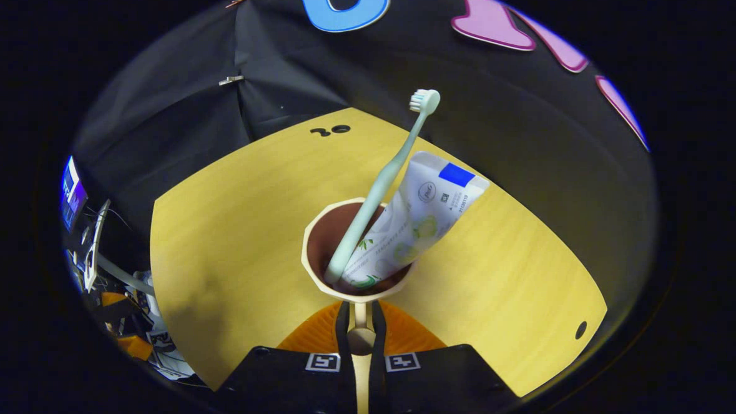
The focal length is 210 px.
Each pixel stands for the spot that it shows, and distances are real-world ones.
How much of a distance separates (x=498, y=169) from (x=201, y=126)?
113.0cm

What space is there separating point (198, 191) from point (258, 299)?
40.1 cm

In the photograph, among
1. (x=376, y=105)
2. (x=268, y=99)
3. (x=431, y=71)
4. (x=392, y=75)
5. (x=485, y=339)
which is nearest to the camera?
(x=485, y=339)

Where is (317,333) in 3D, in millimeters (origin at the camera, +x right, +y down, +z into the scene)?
(-25, 74, 82)

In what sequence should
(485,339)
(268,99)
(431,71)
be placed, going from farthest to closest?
(268,99)
(431,71)
(485,339)

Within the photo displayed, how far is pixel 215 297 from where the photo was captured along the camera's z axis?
23.0 centimetres

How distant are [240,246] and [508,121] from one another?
552mm

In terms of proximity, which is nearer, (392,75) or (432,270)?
(432,270)

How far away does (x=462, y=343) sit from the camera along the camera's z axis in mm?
196

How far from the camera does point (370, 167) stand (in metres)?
0.44

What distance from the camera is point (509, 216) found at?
34.5cm

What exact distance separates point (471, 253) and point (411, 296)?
0.13m

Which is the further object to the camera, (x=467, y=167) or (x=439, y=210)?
(x=467, y=167)

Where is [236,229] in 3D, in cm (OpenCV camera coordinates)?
(-25.4, 4.9, 32.7)

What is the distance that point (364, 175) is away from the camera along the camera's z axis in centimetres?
42.4

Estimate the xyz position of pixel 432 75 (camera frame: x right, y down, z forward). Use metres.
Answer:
(0.136, -0.304, 0.308)

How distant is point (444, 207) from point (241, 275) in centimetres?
33.0

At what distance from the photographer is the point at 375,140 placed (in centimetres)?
52.5

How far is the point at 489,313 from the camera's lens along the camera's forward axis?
22.2 centimetres

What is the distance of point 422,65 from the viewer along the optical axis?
0.992ft

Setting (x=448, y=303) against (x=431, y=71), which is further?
(x=431, y=71)

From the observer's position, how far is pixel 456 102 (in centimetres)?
32.8

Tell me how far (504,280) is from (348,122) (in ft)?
2.11
